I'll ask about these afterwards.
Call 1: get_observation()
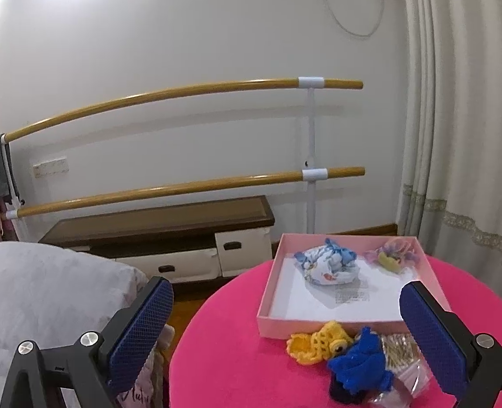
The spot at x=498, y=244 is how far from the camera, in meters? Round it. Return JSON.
{"answer_m": 1.1}
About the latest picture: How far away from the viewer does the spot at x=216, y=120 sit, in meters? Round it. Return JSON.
{"answer_m": 1.8}
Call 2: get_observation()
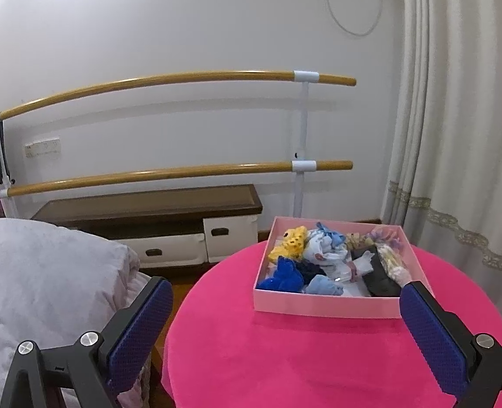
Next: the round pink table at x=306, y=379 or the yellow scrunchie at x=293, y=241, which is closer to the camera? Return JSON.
{"answer": "round pink table"}
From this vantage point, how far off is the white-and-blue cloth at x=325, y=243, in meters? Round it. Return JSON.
{"answer_m": 0.6}
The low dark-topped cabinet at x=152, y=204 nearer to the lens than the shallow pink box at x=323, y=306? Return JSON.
{"answer": false}
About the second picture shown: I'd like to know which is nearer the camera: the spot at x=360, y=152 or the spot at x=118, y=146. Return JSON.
{"answer": "spot at x=118, y=146"}
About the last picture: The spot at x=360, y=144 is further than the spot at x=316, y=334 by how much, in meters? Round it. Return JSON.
{"answer_m": 1.6}
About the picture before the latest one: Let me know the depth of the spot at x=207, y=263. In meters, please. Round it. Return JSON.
{"answer_m": 1.9}
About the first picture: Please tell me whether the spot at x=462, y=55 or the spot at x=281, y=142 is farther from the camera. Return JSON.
{"answer": "spot at x=281, y=142"}
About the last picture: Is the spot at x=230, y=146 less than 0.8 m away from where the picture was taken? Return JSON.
{"answer": false}
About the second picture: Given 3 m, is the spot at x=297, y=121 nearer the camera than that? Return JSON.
{"answer": true}
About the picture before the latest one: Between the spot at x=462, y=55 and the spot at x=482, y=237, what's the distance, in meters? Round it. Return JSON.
{"answer_m": 1.1}
